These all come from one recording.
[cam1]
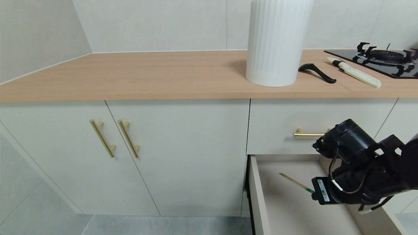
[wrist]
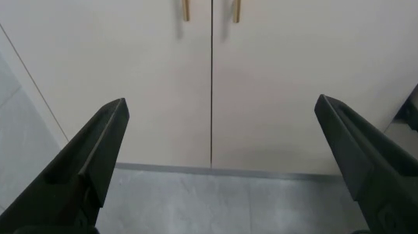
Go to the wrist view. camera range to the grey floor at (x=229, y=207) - 71.5 cm.
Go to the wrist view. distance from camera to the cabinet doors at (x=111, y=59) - 46.9 cm.
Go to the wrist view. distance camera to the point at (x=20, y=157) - 54.2 cm.
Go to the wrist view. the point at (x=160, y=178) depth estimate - 77.4 cm.
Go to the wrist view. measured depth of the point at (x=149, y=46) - 44.5 cm.
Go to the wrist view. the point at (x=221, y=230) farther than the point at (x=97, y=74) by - 17.6 cm.
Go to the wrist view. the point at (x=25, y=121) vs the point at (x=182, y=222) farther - The point at (x=182, y=222).
